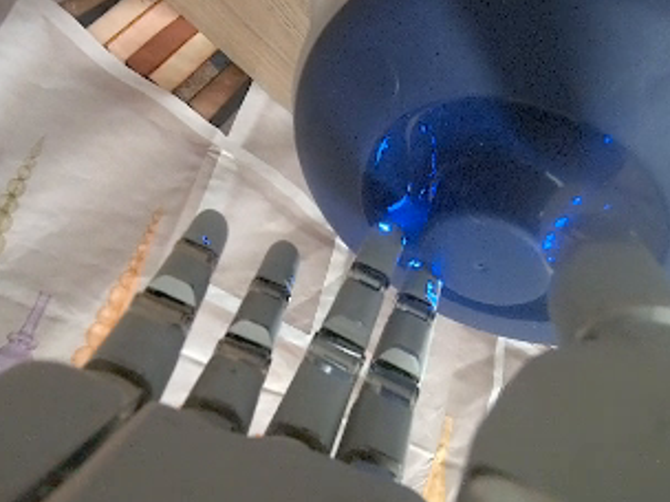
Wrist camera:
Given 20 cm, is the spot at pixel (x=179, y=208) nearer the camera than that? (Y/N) N.
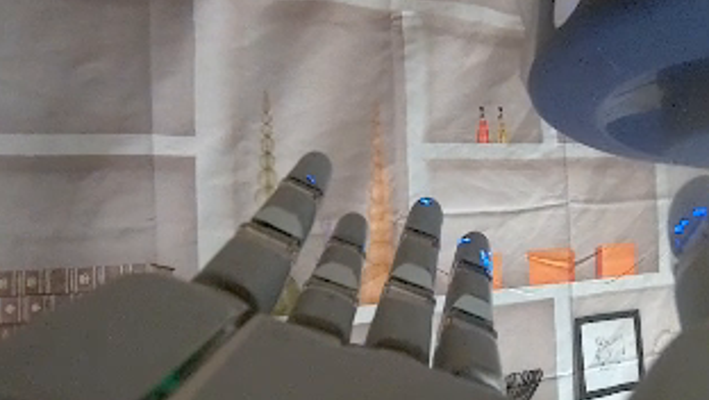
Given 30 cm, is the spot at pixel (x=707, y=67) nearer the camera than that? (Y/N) Y.
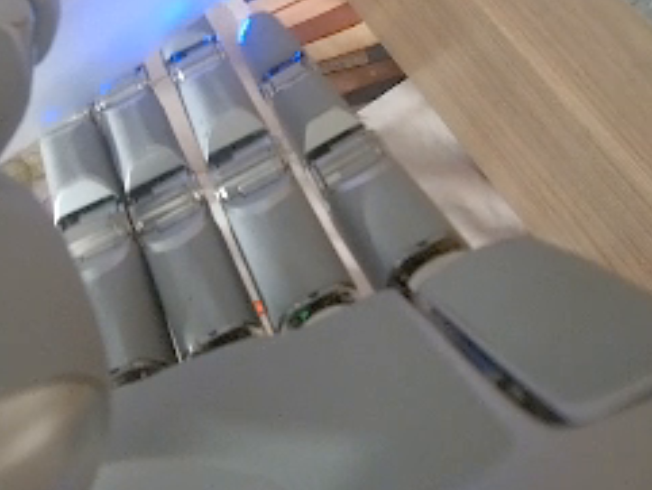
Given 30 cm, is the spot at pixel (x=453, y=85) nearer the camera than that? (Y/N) N.
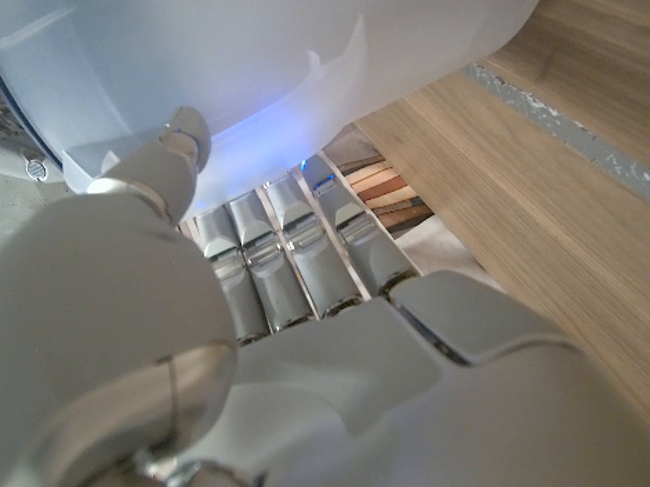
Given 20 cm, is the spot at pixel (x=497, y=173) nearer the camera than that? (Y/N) N.
